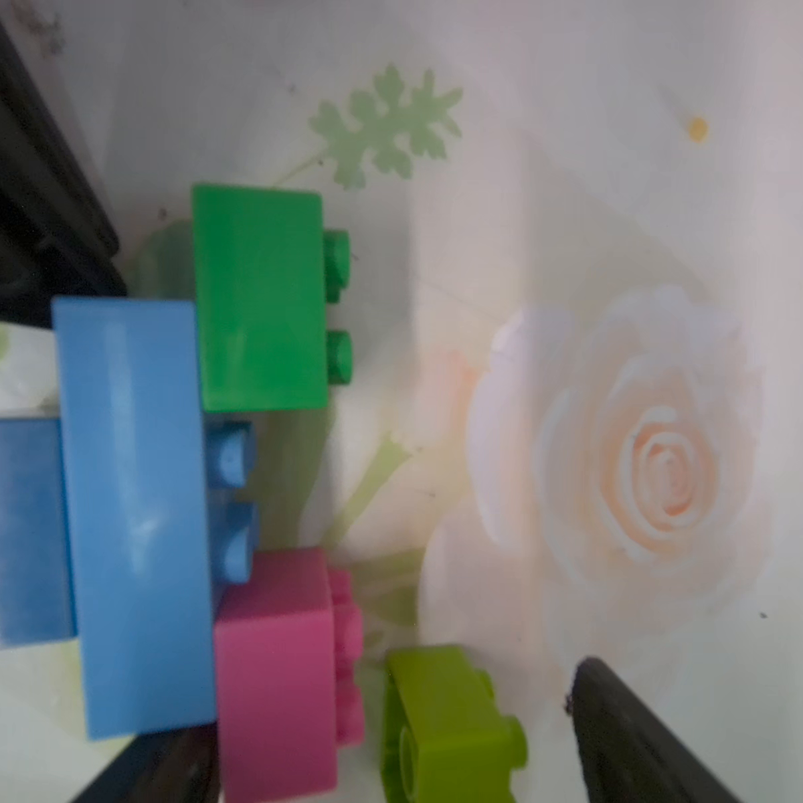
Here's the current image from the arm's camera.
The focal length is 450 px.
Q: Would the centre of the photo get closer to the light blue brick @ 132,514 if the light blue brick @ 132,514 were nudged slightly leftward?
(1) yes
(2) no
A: (2) no
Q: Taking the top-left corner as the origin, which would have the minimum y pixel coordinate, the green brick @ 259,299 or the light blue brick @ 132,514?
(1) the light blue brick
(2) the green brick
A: (2) the green brick
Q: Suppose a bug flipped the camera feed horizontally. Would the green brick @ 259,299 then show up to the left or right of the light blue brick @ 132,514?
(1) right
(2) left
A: (2) left
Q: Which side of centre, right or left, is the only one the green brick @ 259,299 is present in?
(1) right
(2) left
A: (2) left
